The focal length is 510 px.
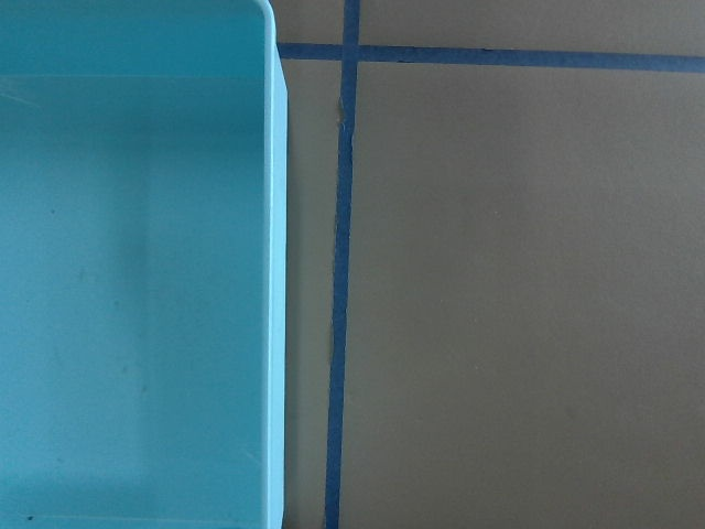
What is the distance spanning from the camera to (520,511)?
356 mm

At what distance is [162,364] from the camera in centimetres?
34.8

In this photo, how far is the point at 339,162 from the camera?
342mm

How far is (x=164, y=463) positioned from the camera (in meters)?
0.353

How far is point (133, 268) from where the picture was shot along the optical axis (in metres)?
0.344

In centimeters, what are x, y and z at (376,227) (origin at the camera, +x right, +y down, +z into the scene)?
(1.5, -2.4, 34.4)

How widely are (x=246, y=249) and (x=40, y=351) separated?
0.520 ft

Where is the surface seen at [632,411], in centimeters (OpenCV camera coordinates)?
(19.2, 10.3, 35.1)

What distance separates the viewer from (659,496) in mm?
354

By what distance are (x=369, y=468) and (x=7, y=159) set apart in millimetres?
324

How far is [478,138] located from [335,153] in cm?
9.6

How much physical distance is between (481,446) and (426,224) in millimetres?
159

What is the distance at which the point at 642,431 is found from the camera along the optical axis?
351mm

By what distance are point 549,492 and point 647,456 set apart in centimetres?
7.2

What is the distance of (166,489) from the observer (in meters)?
0.354

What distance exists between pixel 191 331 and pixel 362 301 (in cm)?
11.9

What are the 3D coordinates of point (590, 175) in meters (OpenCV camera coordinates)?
(0.158, -0.058, 0.340)

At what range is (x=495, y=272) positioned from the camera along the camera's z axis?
34.5 cm
